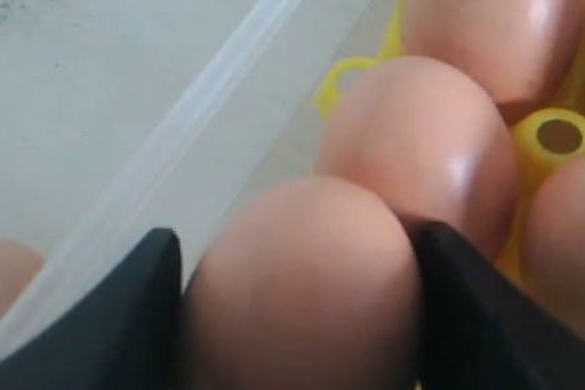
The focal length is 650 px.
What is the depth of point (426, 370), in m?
0.11
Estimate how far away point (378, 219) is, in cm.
10.3
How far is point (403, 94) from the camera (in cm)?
12.8
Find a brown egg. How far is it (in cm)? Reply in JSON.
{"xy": [300, 326], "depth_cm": 9.1}
